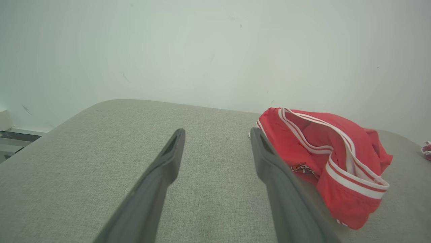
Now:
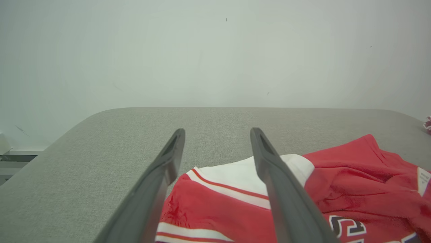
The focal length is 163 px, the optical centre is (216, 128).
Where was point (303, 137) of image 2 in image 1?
hidden
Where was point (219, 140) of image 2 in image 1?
[222, 140]
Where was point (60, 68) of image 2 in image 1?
[73, 53]
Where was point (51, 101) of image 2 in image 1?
[59, 84]
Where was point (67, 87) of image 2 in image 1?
[78, 72]
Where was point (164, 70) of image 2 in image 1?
[175, 66]
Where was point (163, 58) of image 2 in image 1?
[175, 56]
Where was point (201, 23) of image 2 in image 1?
[216, 25]
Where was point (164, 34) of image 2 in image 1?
[179, 32]
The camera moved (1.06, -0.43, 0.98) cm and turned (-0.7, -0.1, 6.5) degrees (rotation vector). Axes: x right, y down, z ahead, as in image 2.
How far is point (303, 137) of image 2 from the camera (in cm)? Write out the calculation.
Same point in image 1: hidden, so can't triangulate
Depth ≈ 34.1 cm
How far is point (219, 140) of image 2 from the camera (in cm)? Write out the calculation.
Same point in image 1: (222, 140)
Lens distortion: small
With the camera's turn undone = (222, 140) rotated by (0.7, 0.1, -6.5) degrees = (223, 137)
Parallax in x = 223 - 219 = 4 px, too small to triangulate
Depth ≈ 32.3 cm
